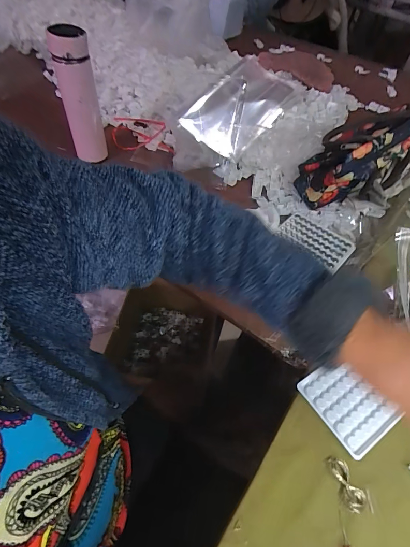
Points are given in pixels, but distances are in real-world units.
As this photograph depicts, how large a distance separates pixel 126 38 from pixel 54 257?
89.6 centimetres

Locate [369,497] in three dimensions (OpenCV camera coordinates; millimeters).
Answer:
(166, 225, 321)

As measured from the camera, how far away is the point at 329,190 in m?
0.577

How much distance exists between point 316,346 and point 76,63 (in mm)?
595

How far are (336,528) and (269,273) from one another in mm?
254

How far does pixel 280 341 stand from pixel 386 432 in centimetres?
16.2

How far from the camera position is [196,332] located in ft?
3.806

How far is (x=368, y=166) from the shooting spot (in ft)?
1.652

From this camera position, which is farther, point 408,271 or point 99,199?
point 408,271

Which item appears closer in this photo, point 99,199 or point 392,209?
point 99,199

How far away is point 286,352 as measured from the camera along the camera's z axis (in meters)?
0.458

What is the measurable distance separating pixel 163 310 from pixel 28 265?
0.982 m

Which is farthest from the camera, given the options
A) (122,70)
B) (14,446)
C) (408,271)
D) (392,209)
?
(122,70)

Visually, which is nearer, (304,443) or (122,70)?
(304,443)

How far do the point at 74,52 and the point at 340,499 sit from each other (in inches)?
28.27

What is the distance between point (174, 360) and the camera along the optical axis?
3.469ft

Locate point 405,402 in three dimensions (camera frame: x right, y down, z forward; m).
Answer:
(0.146, 0.094, 0.232)

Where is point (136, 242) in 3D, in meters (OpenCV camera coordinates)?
(-0.062, -0.029, 0.293)

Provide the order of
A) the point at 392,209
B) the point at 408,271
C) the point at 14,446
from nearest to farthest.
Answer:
the point at 14,446 → the point at 408,271 → the point at 392,209

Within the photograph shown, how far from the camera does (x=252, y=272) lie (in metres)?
0.292

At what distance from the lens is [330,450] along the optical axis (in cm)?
34.3

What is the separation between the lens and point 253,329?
1.551 feet

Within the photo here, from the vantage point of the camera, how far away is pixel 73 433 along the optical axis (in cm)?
29.5
